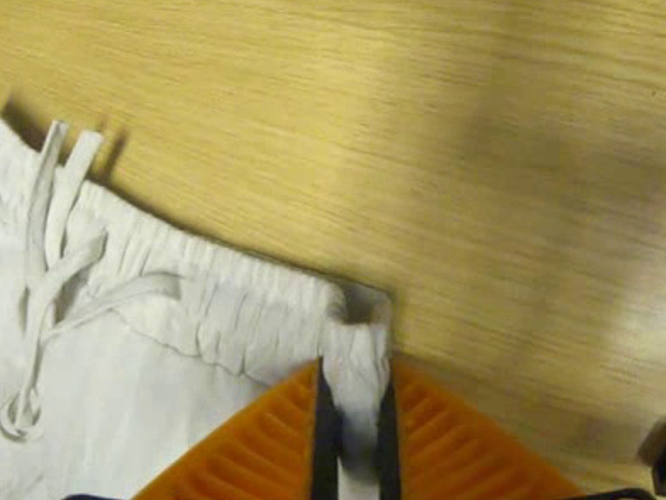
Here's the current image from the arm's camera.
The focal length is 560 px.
Along the camera's viewing axis, the light wooden table at pixel [478, 9] is 5.5 inches out.
Comparing pixel [26, 58] with pixel [300, 263], the nearer to the camera is pixel [300, 263].
Of pixel [441, 136] and pixel [148, 255], the more remote from the camera is pixel [148, 255].
